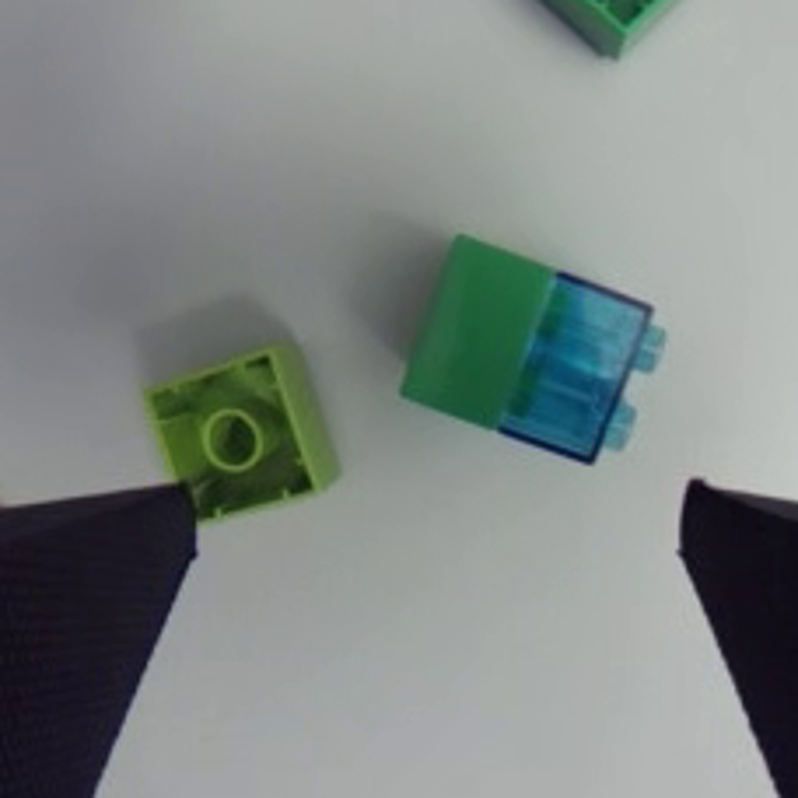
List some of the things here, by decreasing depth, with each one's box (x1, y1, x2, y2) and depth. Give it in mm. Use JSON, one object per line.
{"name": "green toy block", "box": [147, 343, 340, 522], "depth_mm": 165}
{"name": "lime green toy block", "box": [399, 234, 556, 430], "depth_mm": 142}
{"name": "green and blue block", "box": [399, 234, 665, 462], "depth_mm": 142}

